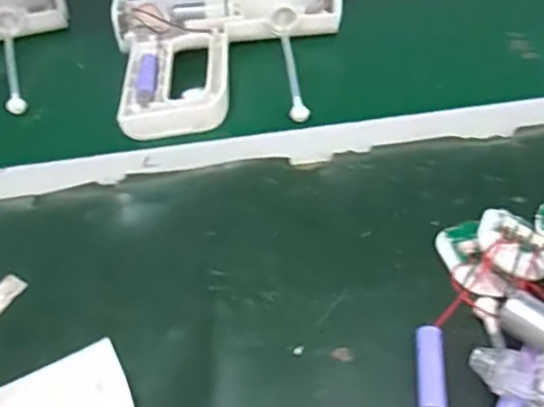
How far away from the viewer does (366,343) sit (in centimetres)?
38.8

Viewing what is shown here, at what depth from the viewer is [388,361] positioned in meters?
0.378

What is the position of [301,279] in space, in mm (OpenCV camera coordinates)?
(20, 49, 417)

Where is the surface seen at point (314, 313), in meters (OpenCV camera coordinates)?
(0.027, 0.069, 0.402)

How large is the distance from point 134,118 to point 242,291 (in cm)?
18.6

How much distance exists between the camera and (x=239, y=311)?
397 mm

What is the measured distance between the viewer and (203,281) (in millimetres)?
411

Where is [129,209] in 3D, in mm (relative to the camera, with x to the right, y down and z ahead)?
(-104, 4, 465)

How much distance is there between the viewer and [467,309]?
39.3cm

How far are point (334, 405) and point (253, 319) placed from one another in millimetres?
70

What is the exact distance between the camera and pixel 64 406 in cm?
34.2

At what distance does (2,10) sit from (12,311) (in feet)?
1.141

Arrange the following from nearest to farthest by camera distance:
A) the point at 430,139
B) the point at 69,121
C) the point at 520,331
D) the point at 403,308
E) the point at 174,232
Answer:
the point at 520,331
the point at 403,308
the point at 174,232
the point at 430,139
the point at 69,121

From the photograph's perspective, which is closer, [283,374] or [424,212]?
[283,374]

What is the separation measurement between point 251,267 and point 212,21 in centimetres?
28.9

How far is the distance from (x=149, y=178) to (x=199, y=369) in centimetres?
16.2

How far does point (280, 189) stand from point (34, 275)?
180 mm

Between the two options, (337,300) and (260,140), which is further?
(260,140)

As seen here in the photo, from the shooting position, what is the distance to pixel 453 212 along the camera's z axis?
0.454m

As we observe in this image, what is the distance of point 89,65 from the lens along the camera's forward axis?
65.2 cm

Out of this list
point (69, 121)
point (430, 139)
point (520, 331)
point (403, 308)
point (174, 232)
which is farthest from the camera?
point (69, 121)

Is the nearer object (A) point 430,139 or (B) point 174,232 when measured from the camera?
(B) point 174,232

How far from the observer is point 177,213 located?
18.02 inches
